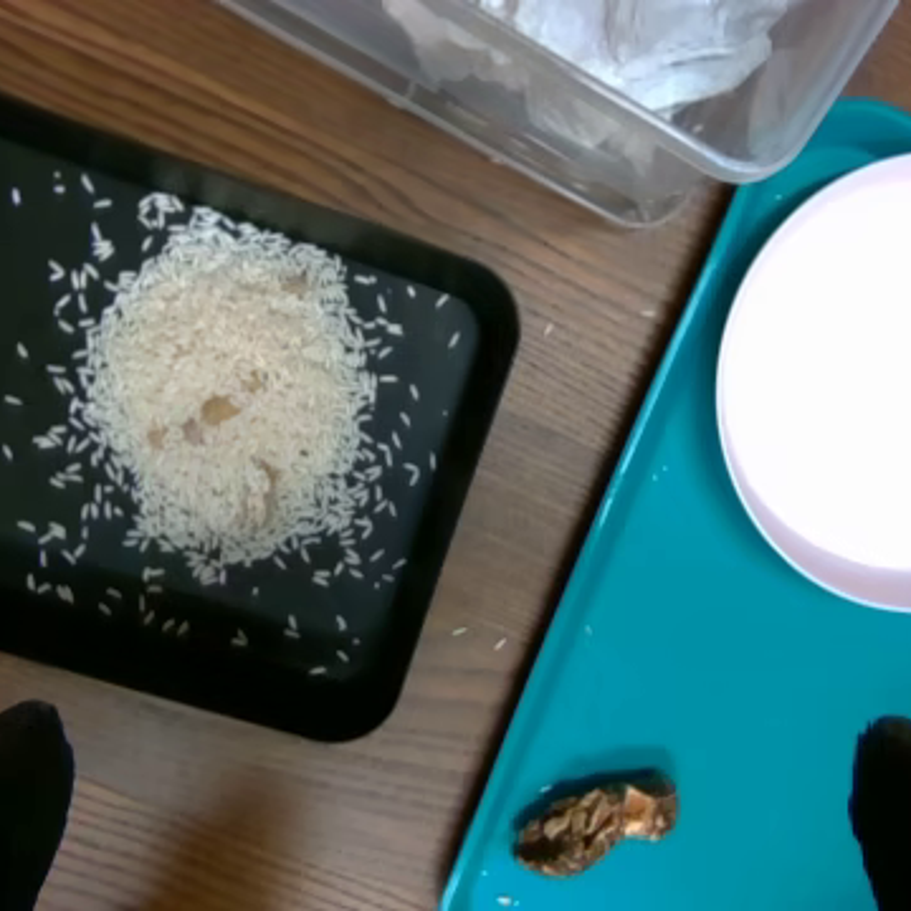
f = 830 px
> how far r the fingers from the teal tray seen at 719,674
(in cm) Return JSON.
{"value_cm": 29.0}
